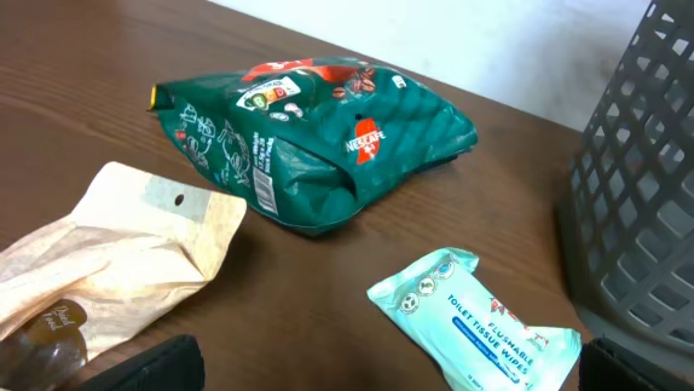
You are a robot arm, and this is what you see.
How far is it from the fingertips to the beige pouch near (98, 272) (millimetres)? 170 mm
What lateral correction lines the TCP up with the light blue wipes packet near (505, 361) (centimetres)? right by 6.6 cm
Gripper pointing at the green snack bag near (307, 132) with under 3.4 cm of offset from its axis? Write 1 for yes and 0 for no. 0
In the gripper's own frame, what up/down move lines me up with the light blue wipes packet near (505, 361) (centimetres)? down by 9.6 cm
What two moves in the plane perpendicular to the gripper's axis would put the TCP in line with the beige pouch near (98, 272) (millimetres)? left by 141 mm / down by 35 mm
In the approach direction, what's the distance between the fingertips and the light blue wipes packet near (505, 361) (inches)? 3.6 in
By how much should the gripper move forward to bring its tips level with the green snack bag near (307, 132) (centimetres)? 20.4 cm
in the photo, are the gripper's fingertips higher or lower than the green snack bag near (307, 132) lower
